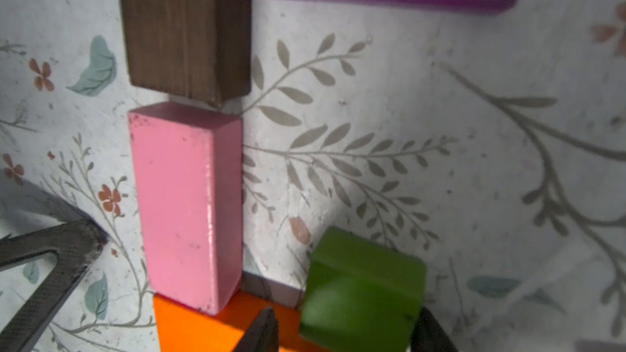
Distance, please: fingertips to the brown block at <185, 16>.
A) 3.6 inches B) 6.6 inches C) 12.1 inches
A
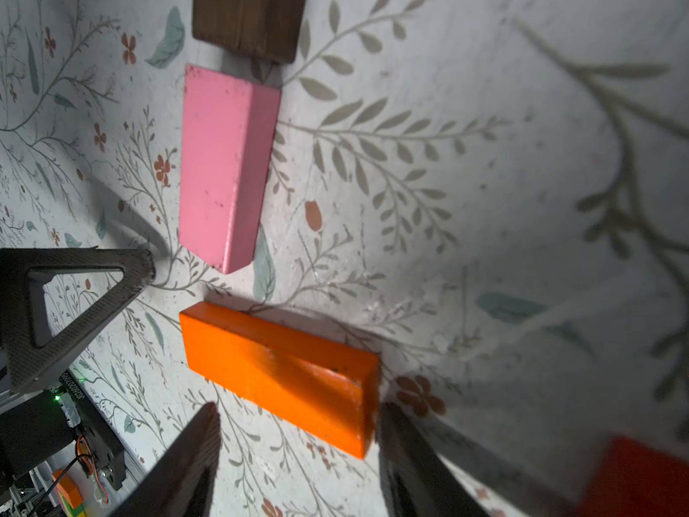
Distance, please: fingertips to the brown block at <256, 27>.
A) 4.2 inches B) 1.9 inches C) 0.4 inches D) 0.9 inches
A
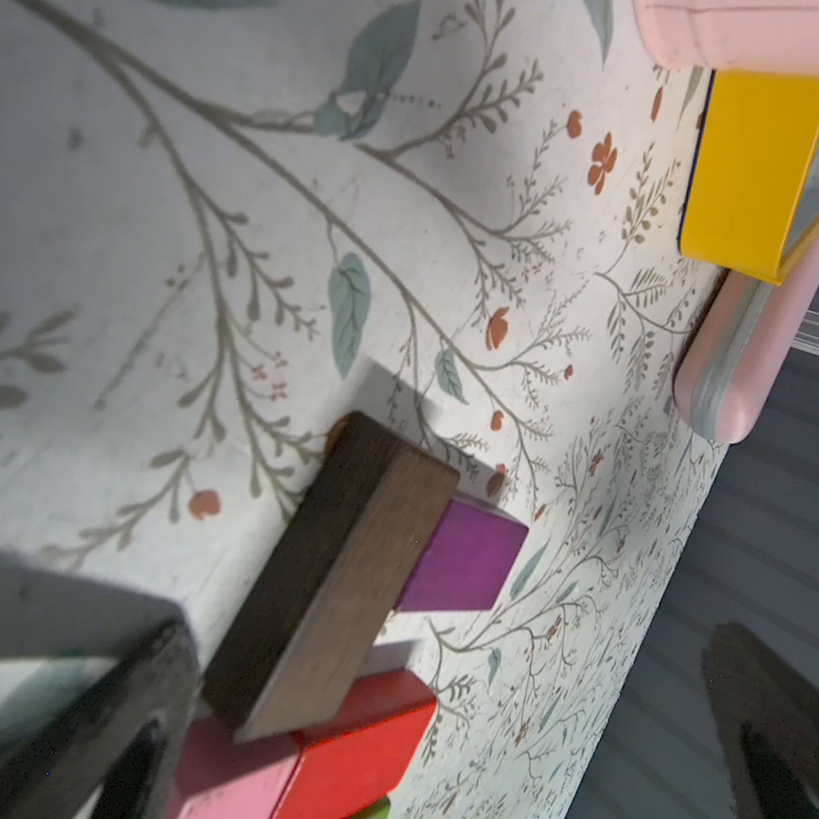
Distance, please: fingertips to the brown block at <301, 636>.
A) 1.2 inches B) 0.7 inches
A
